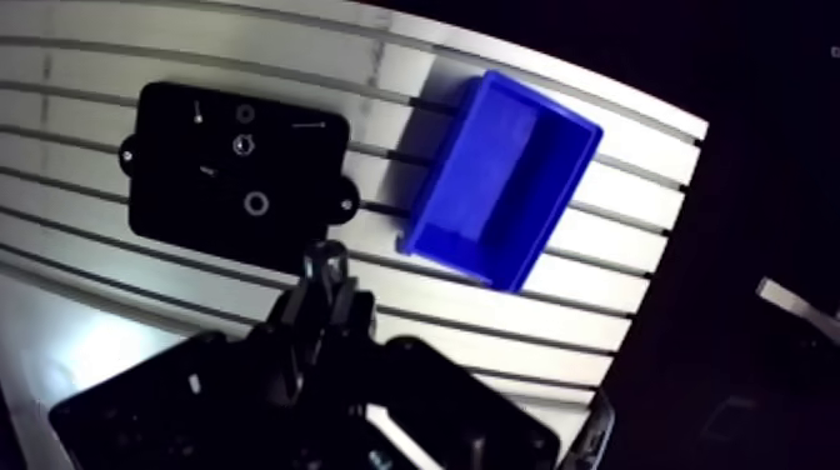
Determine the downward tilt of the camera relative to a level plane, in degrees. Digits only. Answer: 70
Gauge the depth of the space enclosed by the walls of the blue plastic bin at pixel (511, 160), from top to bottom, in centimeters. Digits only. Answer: 7
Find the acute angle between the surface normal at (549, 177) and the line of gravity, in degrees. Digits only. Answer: 81
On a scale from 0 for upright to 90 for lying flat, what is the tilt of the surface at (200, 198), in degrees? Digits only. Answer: 88
